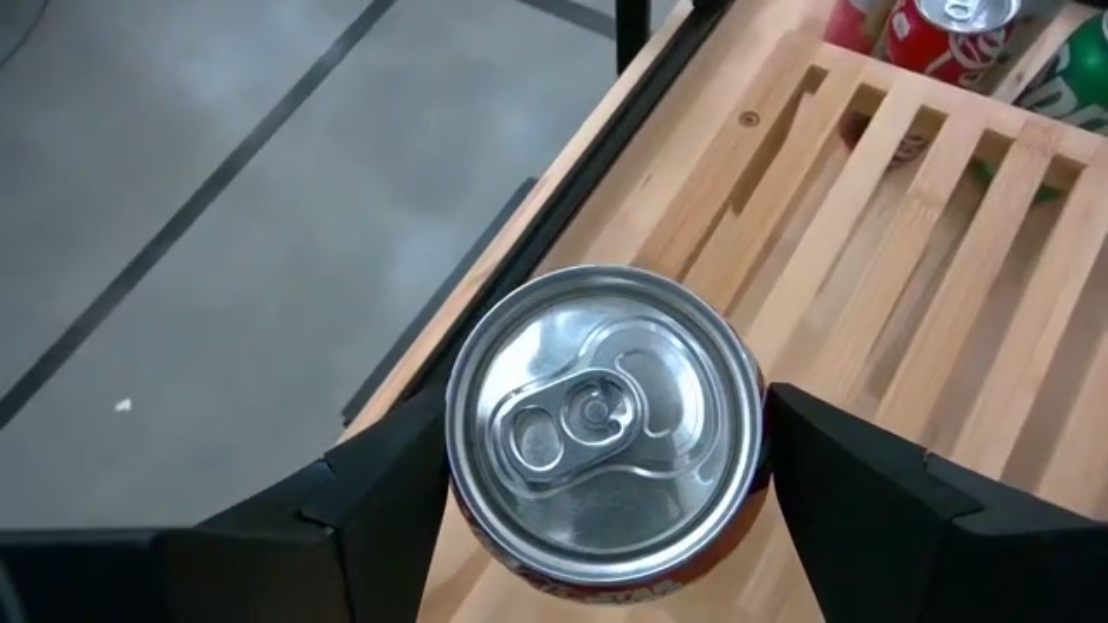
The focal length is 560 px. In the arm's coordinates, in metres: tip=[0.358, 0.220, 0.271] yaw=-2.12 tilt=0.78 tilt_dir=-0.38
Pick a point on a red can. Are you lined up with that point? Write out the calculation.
Red can: at (944, 33)
Spot straight below the gripper: (609, 413)
Gap right in the picture: about 0.186 m
Gap up in the picture: about 0.245 m
Picture right, in the arm's axes = (cos(yaw), sin(yaw)) = (cos(-2.12), sin(-2.12)) = (-0.522, -0.853)
Picture up, in the arm's axes = (-sin(yaw), cos(yaw)) = (0.853, -0.522)
Move = gap right * picture right + gap up * picture up = 0.186 * (-0.522, -0.853) + 0.245 * (0.853, -0.522) = (0.112, -0.287) m
Goal = tip + move = (0.358, 0.220) + (0.112, -0.287) = (0.470, -0.067) m
Length of the move = sqrt(0.112^2 + (-0.287)^2) = 0.308 m
Lined up (within 0.02 m)? 0.308 >= 0.02, so no
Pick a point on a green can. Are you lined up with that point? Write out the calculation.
Green can: at (1063, 94)
Spot straight below the gripper: (609, 413)
Gap right in the picture: about 0.260 m
Gap up in the picture: about 0.225 m
Picture right, in the arm's axes = (cos(yaw), sin(yaw)) = (cos(-2.12), sin(-2.12)) = (-0.522, -0.853)
Picture up, in the arm's axes = (-sin(yaw), cos(yaw)) = (0.853, -0.522)
Move = gap right * picture right + gap up * picture up = 0.260 * (-0.522, -0.853) + 0.225 * (0.853, -0.522) = (0.056, -0.339) m
Goal = tip + move = (0.358, 0.220) + (0.056, -0.339) = (0.414, -0.119) m
Length of the move = sqrt(0.056^2 + (-0.339)^2) = 0.344 m
Lined up (within 0.02 m)? 0.344 >= 0.02, so no
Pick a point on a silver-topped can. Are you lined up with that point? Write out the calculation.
Silver-topped can: at (606, 395)
Spot straight below the gripper: (609, 413)
Gap right in the picture: about 0.001 m
Gap up in the picture: about -0.001 m
Picture right, in the arm's axes = (cos(yaw), sin(yaw)) = (cos(-2.12), sin(-2.12)) = (-0.522, -0.853)
Picture up, in the arm's axes = (-sin(yaw), cos(yaw)) = (0.853, -0.522)
Move = gap right * picture right + gap up * picture up = 0.001 * (-0.522, -0.853) + (-0.001) * (0.853, -0.522) = (-0.001, 0.000) m
Goal = tip + move = (0.358, 0.220) + (-0.001, 0.000) = (0.357, 0.220) m
Length of the move = sqrt((-0.001)^2 + 0.000^2) = 0.001 m
Lined up (within 0.02 m)? 0.001 < 0.02, so yes
